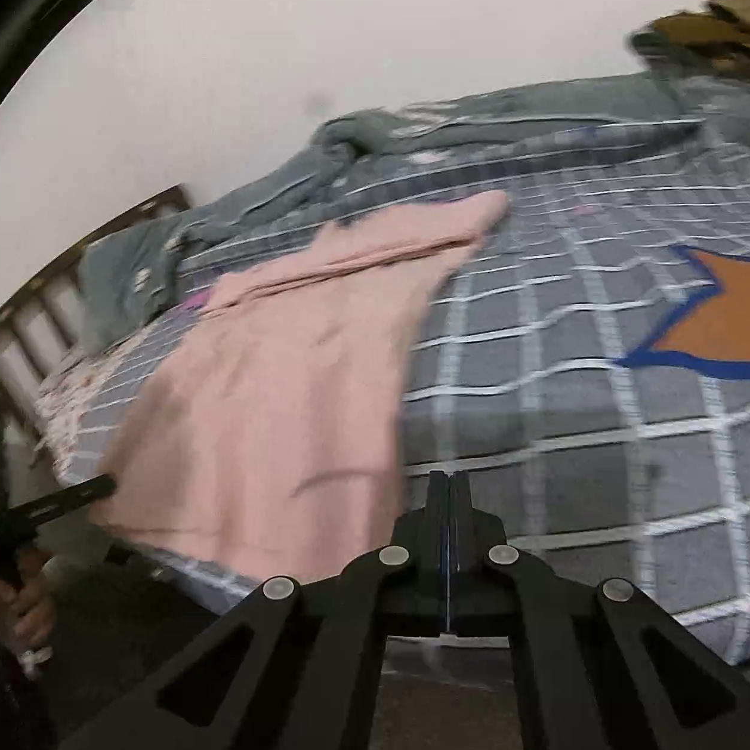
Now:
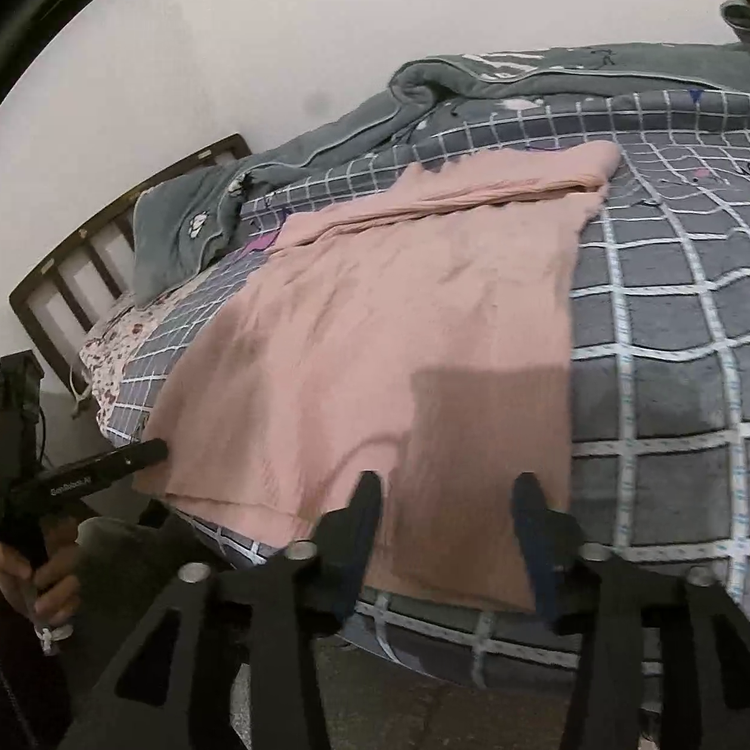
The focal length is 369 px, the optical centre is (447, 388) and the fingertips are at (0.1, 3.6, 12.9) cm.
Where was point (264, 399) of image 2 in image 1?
[190, 446]
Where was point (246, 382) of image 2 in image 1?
[177, 433]
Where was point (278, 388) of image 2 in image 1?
[201, 437]
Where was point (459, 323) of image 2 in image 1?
[324, 380]
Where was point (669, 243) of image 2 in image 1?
[513, 290]
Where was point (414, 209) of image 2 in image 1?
[320, 273]
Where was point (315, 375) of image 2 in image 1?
[227, 426]
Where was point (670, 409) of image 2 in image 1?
[480, 434]
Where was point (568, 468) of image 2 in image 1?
[400, 486]
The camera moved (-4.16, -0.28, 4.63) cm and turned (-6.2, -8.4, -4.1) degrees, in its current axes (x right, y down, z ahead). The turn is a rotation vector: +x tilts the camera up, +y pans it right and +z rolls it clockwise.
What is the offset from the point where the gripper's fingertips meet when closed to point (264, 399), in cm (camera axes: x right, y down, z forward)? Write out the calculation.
In image 1: (190, 446)
Lens distortion: too large to triangulate
Depth: about 20.1 cm
Right of the camera: about -11.0 cm
Down from the camera: about 0.6 cm
Offset = (right, down, depth) - fingertips = (-11.0, 0.6, 20.1) - (0.1, 3.6, 12.9) = (-11.1, -3.0, 7.2) cm
Between the fingers? no
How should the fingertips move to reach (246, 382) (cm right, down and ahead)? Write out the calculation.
In image 1: (177, 433)
Lens distortion: too large to triangulate
Depth: about 21.5 cm
Right of the camera: about -13.1 cm
Down from the camera: about -0.4 cm
Offset = (right, down, depth) - fingertips = (-13.1, -0.4, 21.5) - (0.1, 3.6, 12.9) = (-13.2, -4.0, 8.6) cm
Between the fingers? no
